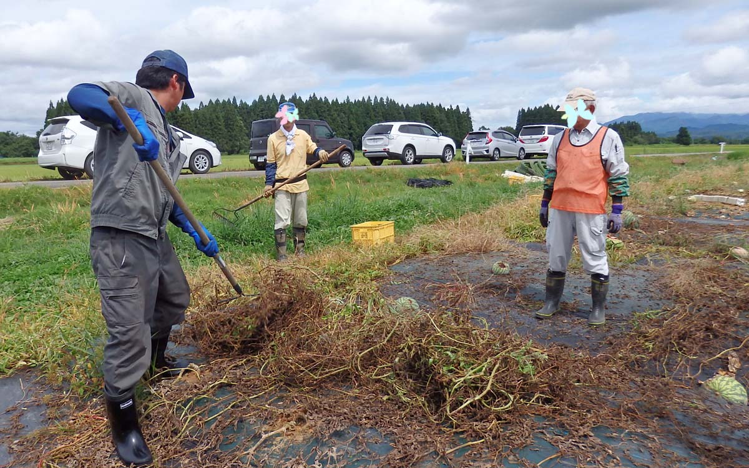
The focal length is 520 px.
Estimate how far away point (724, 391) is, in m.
2.881
